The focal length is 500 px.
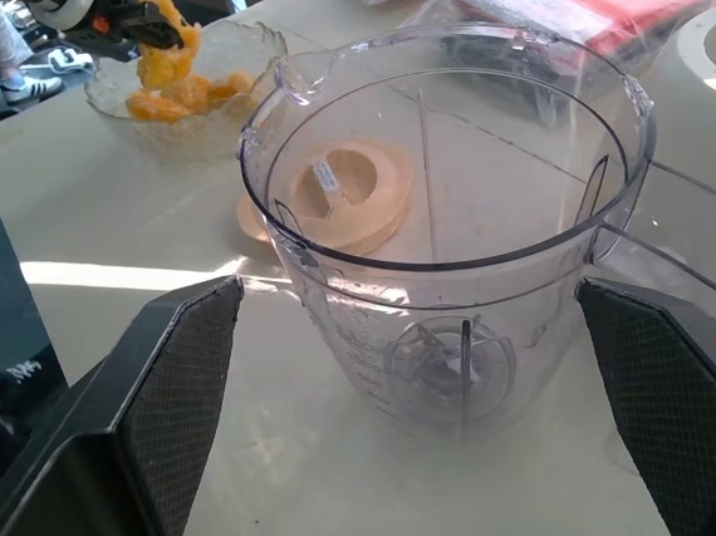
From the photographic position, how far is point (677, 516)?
0.07 metres

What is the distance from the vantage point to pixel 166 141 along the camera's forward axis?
0.43 metres

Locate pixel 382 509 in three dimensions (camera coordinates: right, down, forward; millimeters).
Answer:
(12, 122, 256)

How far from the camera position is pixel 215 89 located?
0.48 metres

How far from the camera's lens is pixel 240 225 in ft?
1.32

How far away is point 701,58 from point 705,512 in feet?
0.69

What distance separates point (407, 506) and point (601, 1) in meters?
0.46

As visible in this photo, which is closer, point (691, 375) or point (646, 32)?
point (691, 375)

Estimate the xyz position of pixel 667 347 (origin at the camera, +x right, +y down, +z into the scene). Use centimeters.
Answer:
(4.4, 1.1, 7.1)

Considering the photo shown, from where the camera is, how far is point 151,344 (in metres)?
0.07

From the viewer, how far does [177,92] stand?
45.0cm

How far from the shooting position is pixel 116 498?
0.06 m

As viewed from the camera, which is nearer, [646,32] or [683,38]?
[683,38]

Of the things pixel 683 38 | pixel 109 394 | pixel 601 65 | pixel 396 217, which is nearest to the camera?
pixel 109 394

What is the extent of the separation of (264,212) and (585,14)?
0.43m

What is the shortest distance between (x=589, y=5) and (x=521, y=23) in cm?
6.9

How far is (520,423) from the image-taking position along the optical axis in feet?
0.87

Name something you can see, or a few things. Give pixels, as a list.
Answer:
- clear jar [450,220]
